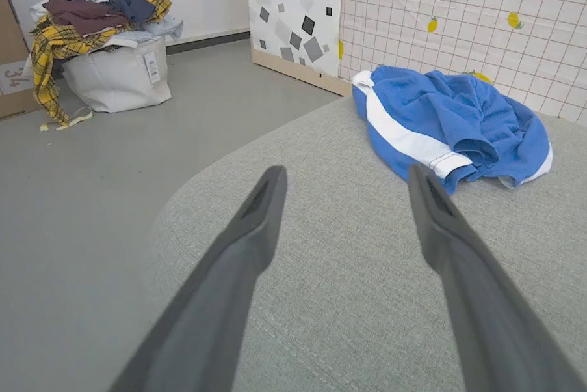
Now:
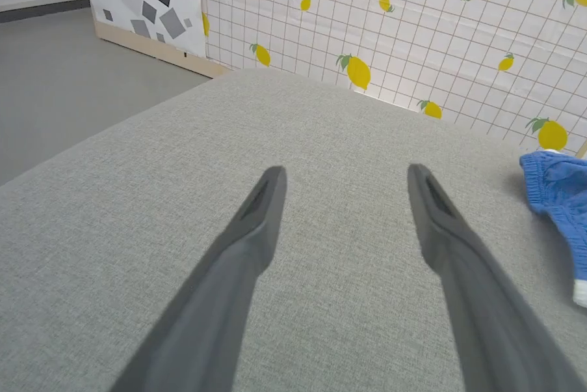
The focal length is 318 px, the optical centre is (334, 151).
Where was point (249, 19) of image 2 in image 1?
[379, 42]
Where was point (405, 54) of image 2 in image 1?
[534, 69]
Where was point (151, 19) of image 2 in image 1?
[296, 46]
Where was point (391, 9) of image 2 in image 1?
[519, 26]
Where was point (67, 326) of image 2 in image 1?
[304, 218]
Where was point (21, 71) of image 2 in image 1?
[200, 87]
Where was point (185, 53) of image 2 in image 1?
[320, 74]
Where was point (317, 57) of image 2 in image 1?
hidden
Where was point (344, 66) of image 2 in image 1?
hidden
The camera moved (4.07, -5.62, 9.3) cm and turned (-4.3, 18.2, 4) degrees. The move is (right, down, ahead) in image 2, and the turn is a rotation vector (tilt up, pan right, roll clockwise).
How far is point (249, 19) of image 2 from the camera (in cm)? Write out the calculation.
In image 1: (379, 42)
Lens distortion: small
Without the rotation = (379, 42) rotated by (4.3, -18.2, -4) degrees = (268, 14)
Disparity in x = 268 - 249 = 19 px
Pixels from centre = 268 - 334 = -66 px
Depth = (focal length × move right - pixels from centre × move ahead) / disparity = (318 × 4.07 - (-66) × 9.3) / 19 = (1294.26 - (-613.8)) / 19 = 1908.06 / 19 = 100.4 cm
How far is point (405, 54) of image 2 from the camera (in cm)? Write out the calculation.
In image 1: (534, 69)
Lens distortion: small
Without the rotation = (534, 69) rotated by (4.3, -18.2, -4) degrees = (410, 46)
Disparity in y = 46 - 54 = -8 px, too small to triangulate
Depth by eye ≈ 89.8 cm
